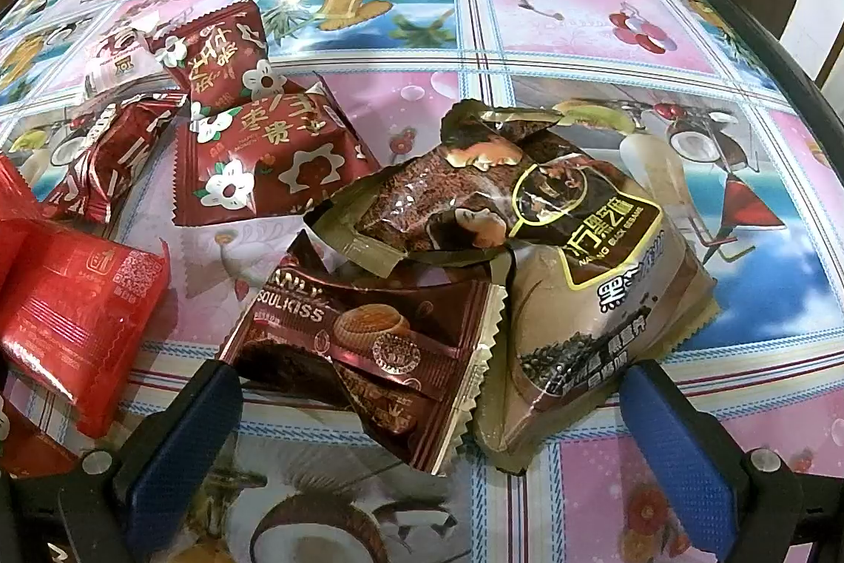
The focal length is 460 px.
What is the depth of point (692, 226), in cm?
14.2
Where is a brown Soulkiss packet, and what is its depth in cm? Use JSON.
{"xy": [401, 348], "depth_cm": 9.9}
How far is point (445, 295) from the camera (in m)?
0.105
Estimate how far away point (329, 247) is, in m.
0.125
